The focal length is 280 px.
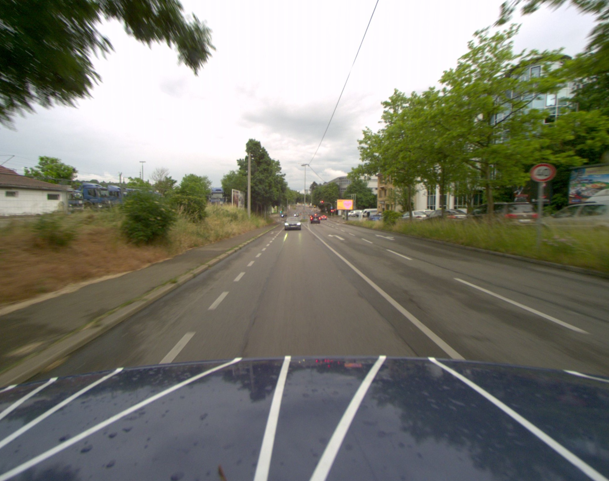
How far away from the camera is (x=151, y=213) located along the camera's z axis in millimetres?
9479

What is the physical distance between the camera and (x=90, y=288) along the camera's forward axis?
595 cm

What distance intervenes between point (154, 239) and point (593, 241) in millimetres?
13756

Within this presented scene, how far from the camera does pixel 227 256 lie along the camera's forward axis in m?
11.4

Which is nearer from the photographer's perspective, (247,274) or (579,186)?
(247,274)

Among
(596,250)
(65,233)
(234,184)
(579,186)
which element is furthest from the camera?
(234,184)

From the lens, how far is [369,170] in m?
22.4

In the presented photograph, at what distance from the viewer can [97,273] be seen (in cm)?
669

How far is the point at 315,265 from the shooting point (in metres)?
9.51

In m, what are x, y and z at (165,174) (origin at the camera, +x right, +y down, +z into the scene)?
(-31.14, -14.84, 59.49)

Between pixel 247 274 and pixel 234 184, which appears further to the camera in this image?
pixel 234 184

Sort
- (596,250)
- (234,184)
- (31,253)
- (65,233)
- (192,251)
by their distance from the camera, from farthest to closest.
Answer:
(234,184)
(192,251)
(596,250)
(65,233)
(31,253)

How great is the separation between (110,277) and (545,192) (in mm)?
30622

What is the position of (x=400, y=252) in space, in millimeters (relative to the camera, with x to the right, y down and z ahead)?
(4248, 483, 12997)

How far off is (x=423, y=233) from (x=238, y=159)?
1327 inches

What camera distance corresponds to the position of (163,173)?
5915cm

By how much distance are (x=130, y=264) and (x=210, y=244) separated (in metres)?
6.78

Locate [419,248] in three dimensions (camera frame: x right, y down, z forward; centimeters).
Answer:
(565, 35, 1438)

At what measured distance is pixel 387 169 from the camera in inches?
883

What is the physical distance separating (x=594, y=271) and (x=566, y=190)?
2031cm

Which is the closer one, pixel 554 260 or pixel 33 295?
pixel 33 295

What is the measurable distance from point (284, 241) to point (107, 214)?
9.66 m

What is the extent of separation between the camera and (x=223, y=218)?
2328 cm
